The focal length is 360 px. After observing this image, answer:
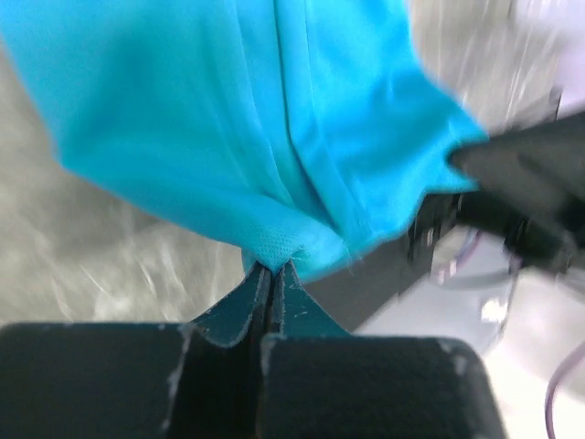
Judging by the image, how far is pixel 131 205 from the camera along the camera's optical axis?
0.588 ft

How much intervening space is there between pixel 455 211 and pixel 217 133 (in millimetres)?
309

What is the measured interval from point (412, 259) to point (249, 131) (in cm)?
26.4

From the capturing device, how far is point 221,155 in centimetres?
18.6

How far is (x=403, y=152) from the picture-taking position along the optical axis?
0.207m

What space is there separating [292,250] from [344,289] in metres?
0.197

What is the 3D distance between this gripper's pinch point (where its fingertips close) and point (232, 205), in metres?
0.033

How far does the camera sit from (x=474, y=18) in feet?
1.058

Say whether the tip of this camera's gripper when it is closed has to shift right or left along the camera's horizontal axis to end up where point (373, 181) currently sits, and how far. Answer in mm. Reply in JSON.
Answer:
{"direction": "right", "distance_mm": 52}

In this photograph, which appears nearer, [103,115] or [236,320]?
[236,320]

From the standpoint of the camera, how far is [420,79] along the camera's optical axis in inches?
9.73

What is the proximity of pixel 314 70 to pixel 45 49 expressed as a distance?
13.9 centimetres

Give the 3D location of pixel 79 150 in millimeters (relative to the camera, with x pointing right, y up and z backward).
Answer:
(-91, 31, -152)

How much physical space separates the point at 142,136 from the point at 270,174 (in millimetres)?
67

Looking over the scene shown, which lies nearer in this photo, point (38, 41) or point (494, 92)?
point (38, 41)

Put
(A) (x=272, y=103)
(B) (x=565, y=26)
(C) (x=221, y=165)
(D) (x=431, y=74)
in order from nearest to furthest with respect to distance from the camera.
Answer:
1. (C) (x=221, y=165)
2. (A) (x=272, y=103)
3. (D) (x=431, y=74)
4. (B) (x=565, y=26)

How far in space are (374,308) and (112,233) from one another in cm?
27.8

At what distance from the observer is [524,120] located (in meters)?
0.484

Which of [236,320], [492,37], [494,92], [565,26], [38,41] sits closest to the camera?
[236,320]

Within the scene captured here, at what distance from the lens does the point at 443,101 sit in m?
0.224

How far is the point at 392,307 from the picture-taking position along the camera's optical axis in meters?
0.408

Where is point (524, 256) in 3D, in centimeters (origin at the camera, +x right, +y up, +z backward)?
(22.2, -3.3, -33.8)

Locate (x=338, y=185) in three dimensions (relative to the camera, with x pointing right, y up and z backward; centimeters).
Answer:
(2.7, 2.1, -20.4)

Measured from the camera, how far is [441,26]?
0.294 metres

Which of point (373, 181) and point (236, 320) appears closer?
point (236, 320)

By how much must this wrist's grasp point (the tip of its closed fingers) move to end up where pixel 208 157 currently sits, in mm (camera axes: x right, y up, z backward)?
(-36, 50, -32)

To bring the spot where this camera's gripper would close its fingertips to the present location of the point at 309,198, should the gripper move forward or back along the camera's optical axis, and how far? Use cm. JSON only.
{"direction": "forward", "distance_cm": 6.2}
